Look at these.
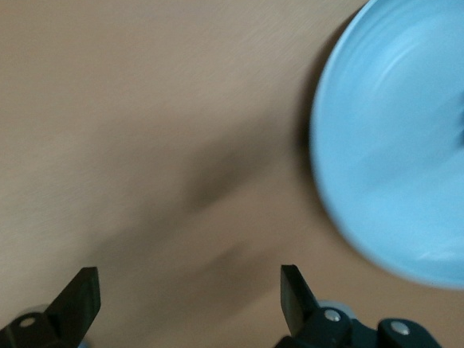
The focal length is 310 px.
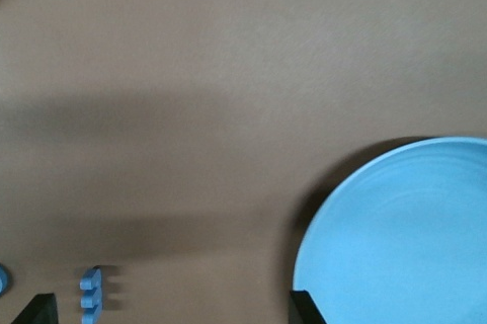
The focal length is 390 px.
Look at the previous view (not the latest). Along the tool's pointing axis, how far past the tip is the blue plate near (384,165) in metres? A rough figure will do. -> 0.04 meters
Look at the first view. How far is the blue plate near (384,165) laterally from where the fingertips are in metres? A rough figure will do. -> 0.12 meters to the right
